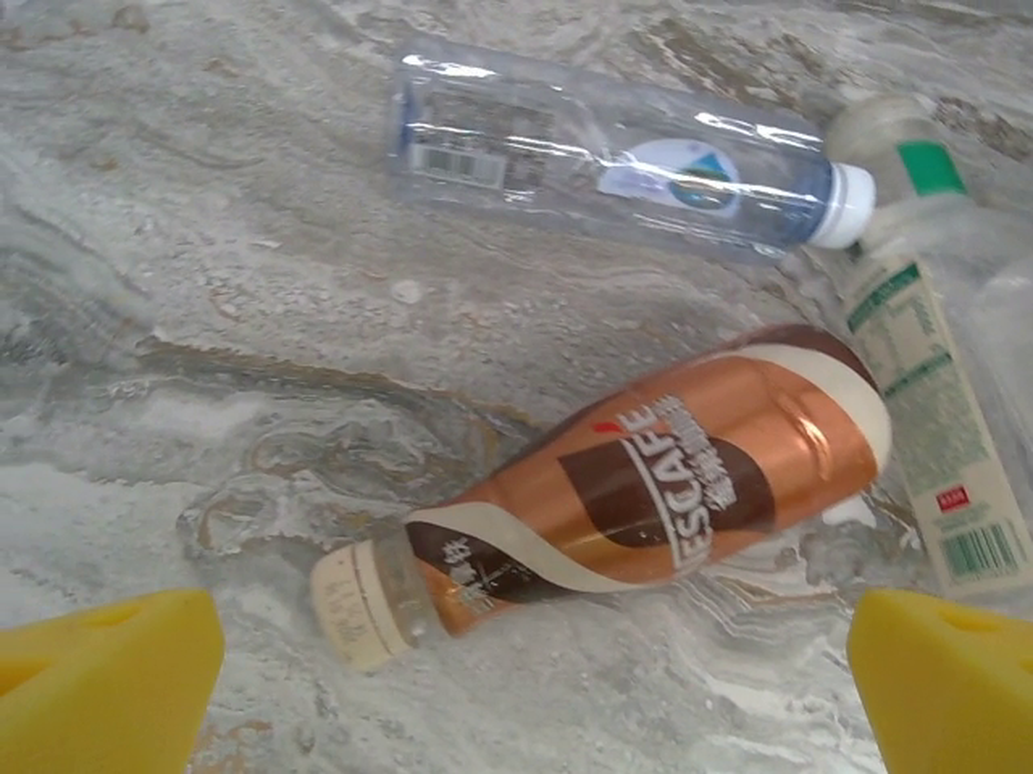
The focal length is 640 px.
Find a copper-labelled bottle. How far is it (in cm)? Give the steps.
Position in the image: (730, 444)
Opposite edges: (328, 635), (871, 378)
Size in the image = sqrt((871 - 328)^2 + (635 - 378)^2) = 601 px
Physical size ≈ 16.0 cm
Depth = focal length * physical size / size in the image = 640 * 16.0 / 601 = 17.0 cm
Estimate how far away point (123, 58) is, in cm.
24.9
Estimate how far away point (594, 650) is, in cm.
19.7
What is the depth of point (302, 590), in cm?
18.9
